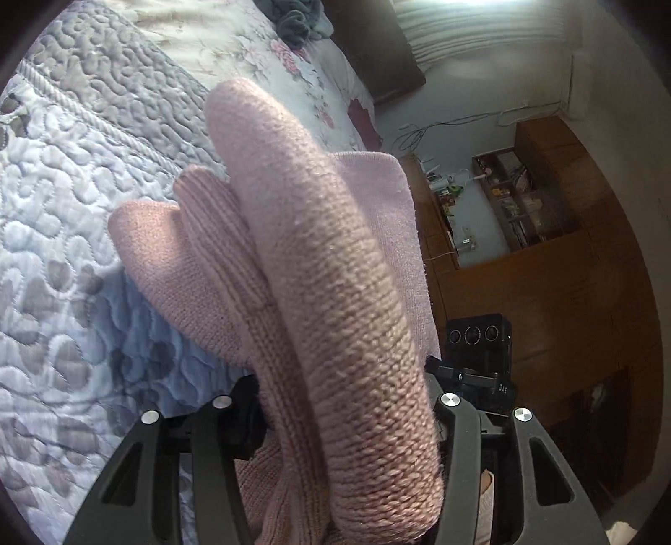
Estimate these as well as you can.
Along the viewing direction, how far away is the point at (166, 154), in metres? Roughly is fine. Somewhere near 0.18 m.
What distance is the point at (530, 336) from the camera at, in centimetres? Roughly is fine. Looks like 139 cm.
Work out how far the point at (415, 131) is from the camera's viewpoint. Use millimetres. Close to 1886 mm.
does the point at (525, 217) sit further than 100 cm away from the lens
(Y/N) Y
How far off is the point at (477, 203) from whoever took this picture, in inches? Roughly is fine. Its depth is about 90 in.
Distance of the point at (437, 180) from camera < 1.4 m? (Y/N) N
